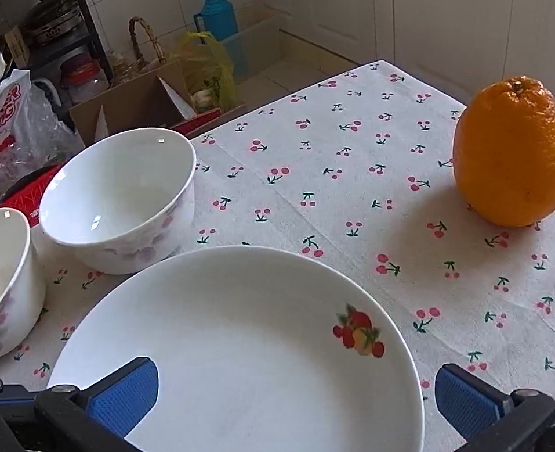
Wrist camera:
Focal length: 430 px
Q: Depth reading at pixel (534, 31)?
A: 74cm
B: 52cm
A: A: 74cm
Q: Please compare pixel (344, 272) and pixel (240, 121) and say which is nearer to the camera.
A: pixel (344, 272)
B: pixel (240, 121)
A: A: pixel (344, 272)
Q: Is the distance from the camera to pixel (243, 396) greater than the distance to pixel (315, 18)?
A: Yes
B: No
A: B: No
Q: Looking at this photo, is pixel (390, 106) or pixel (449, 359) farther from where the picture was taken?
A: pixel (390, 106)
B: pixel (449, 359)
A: A: pixel (390, 106)
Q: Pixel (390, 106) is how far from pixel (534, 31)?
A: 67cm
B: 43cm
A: A: 67cm
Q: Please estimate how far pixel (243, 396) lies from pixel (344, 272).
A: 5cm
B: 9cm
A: B: 9cm
